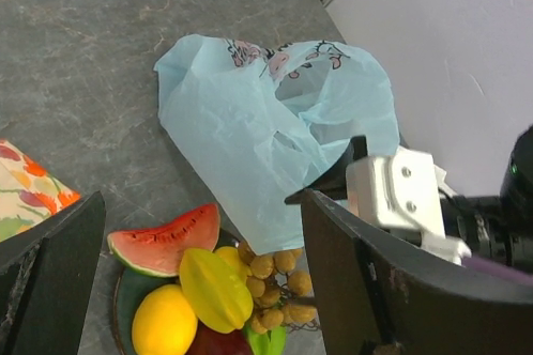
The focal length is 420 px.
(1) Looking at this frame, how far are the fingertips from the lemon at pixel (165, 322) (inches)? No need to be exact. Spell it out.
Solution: Thirteen inches
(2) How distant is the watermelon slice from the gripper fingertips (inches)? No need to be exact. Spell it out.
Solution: Thirteen inches
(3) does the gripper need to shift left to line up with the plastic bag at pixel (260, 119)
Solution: No
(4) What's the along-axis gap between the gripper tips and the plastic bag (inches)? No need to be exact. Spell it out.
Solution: Ten inches
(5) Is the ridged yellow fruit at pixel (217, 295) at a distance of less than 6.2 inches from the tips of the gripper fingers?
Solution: No
